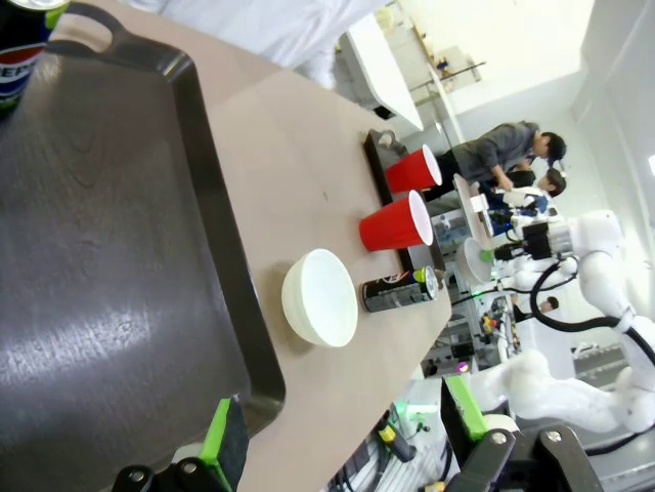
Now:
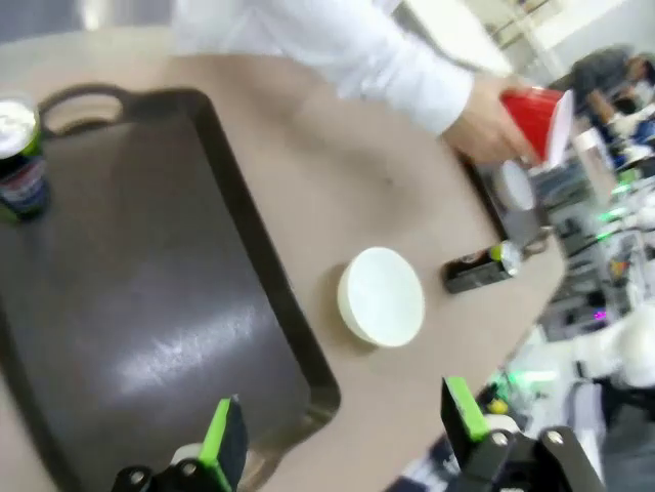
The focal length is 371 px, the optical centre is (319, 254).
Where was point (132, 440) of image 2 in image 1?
[67, 425]
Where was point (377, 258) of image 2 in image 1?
[323, 259]
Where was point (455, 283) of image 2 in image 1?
[374, 301]
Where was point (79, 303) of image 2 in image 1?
[24, 239]
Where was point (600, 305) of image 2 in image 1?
[465, 358]
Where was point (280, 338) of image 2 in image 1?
[227, 326]
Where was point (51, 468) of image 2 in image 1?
out of view
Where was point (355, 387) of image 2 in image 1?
[291, 389]
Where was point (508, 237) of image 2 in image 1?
[415, 268]
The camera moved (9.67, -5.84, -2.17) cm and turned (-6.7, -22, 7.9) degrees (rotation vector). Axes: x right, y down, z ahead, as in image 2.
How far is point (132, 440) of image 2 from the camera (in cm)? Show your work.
Match in image 1: (67, 425)
Lens distortion: too large to triangulate
Depth by eye: about 27.0 cm
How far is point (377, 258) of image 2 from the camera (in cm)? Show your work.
Match in image 1: (323, 259)
Lens distortion: small
With the camera's turn undone = (323, 259) rotated by (6.7, 22, -7.9) degrees = (471, 202)
Disparity in x = 471 - 377 = 94 px
Pixels from centre = 471 - 319 = 152 px
Depth = (focal length * move right - pixels from centre * move ahead) / disparity = (371 * 9.67 - 152 * (-2.17)) / 94 = (3587.57 - (-329.84)) / 94 = 3917.41 / 94 = 41.7 cm
